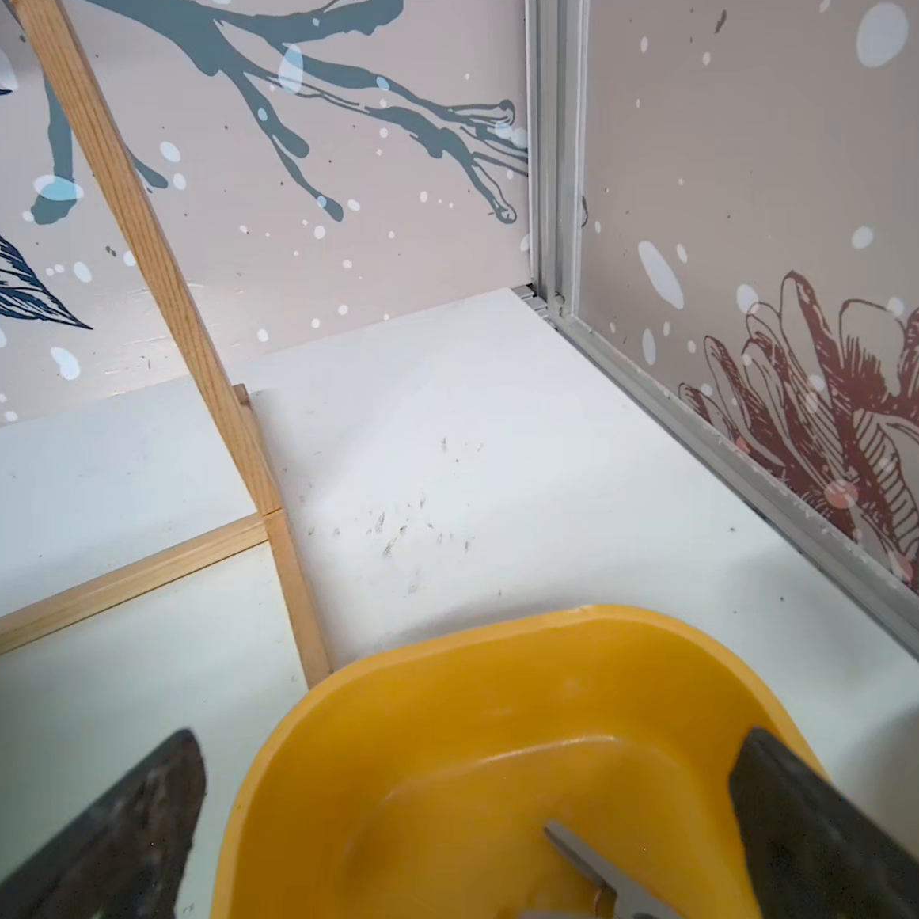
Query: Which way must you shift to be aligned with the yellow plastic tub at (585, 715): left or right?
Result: Right.
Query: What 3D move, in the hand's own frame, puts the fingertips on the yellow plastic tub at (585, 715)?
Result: Right: 4.6 cm, then down: 9.0 cm, then forward: 8.0 cm.
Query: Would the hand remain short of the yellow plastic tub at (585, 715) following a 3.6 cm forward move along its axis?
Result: Yes.
